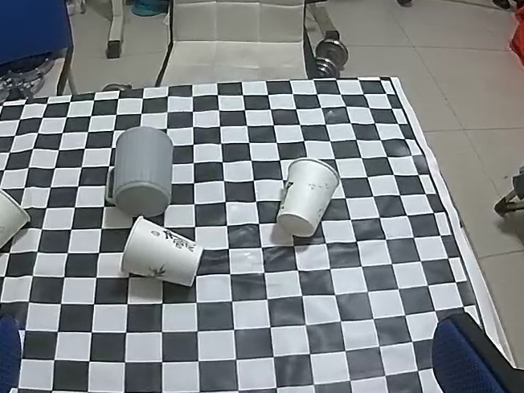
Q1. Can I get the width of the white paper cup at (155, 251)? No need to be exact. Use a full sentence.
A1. From the image, the width of the white paper cup at (155, 251) is estimated at 6 cm.

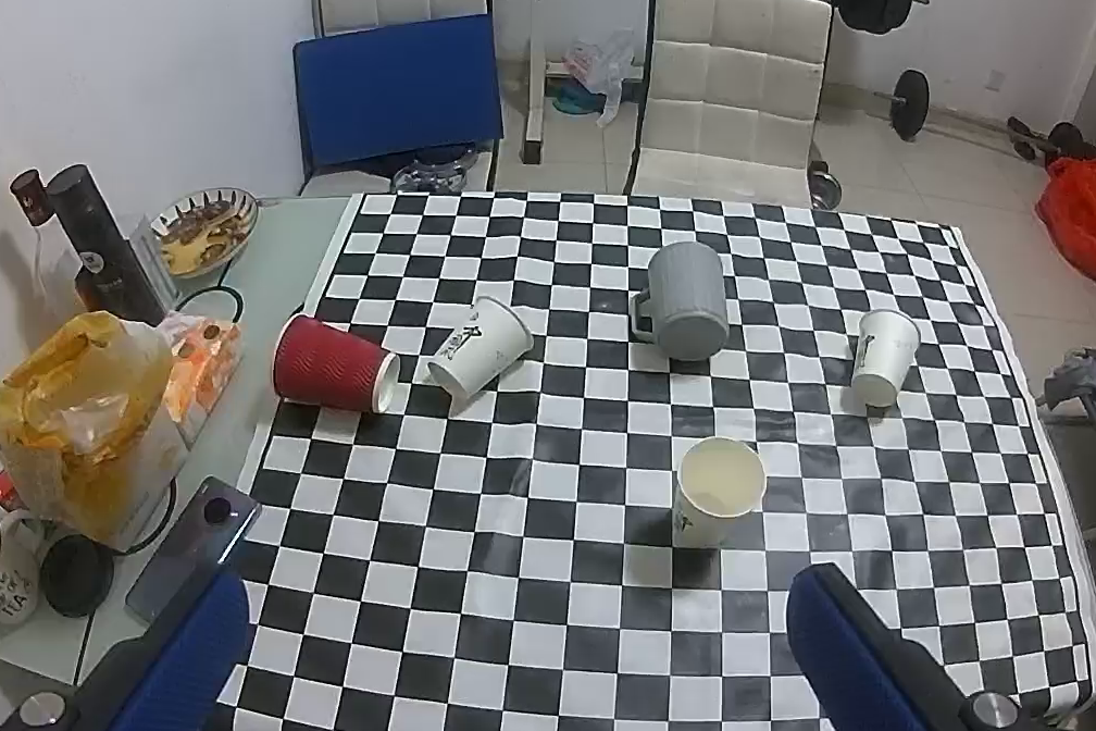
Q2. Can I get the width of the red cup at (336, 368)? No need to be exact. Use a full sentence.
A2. From the image, the width of the red cup at (336, 368) is estimated at 8 cm.

